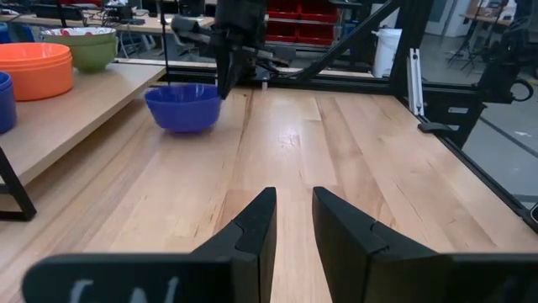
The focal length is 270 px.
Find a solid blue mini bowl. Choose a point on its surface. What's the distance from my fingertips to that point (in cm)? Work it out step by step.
Where the fingertips would meet: at (296, 202), depth: about 11.0 cm
Solid blue mini bowl: at (183, 105), depth: about 40.3 cm
Ahead = object depth - fingertip depth = 40.3 - 11.0 = 29.3 cm
Right of the fingertips: about -14.0 cm
Down from the fingertips: about -9.2 cm
Distance = sqrt(ahead^2 + right^2 + down^2) = sqrt(29.3^2 + (-14.0)^2 + (-9.2)^2) = 33.8 cm
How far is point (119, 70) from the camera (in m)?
0.544
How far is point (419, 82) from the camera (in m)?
0.571
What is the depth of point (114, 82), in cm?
48.4
